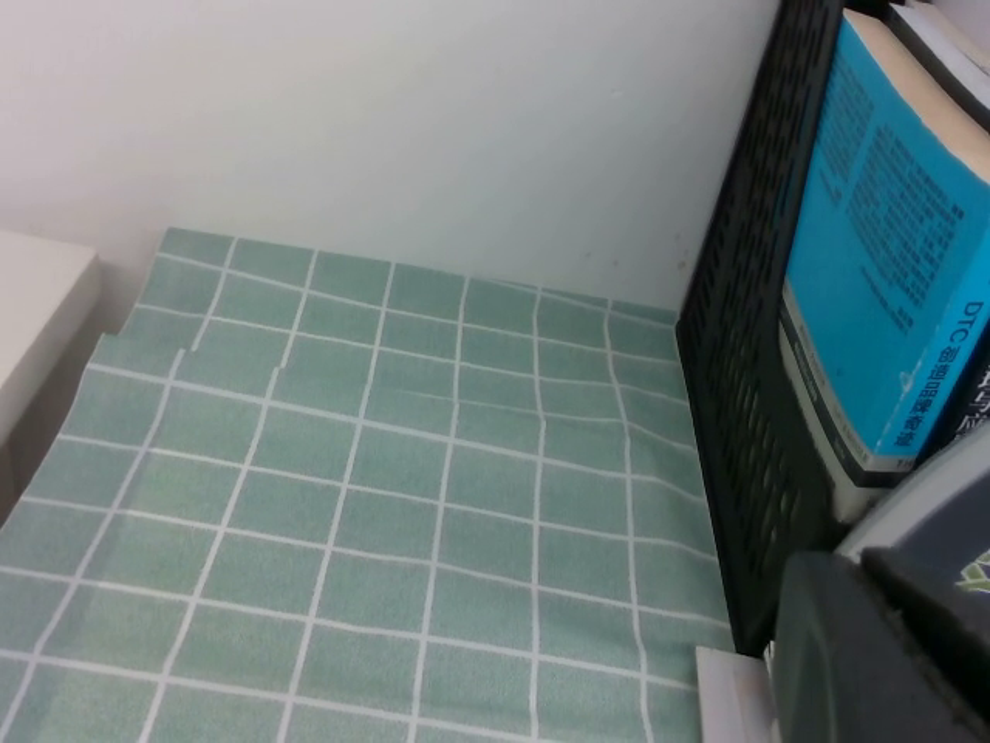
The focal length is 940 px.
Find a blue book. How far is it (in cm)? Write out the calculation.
Position in the image: (885, 308)
Edge pixels: (840, 516), (934, 79)
Apparent span = sqrt((934 - 840)^2 + (516 - 79)^2) = 447 px
Real span: about 18.2 cm
Depth = focal length * real span / apparent span = 940 * 18.2 / 447 = 38.3 cm
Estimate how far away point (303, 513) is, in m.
0.477
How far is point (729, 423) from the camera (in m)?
0.542
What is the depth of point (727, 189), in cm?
61.3
